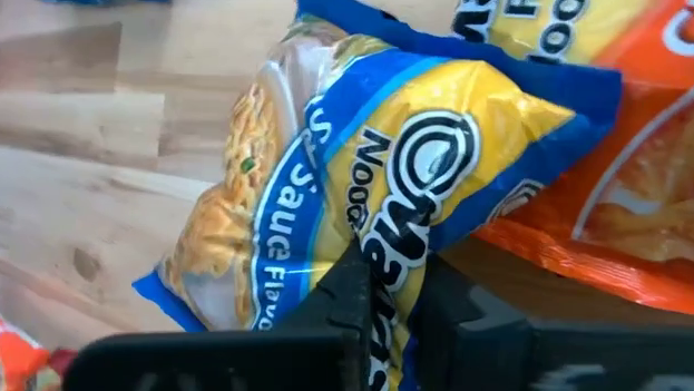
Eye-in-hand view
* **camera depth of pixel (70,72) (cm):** 25.2
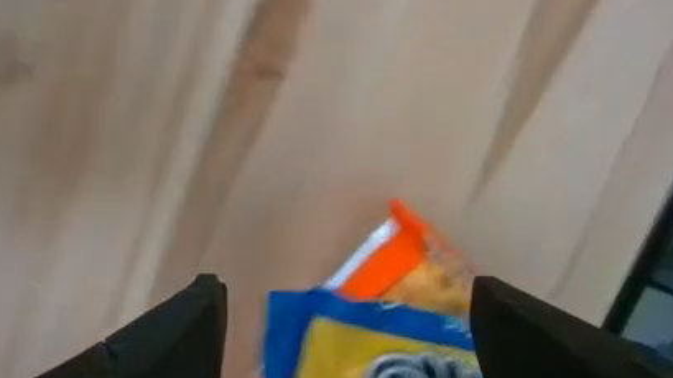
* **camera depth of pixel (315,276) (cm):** 17.5
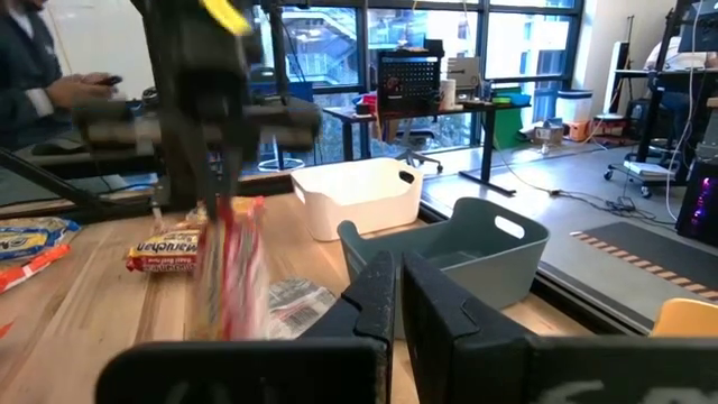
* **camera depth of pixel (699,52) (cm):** 270.3
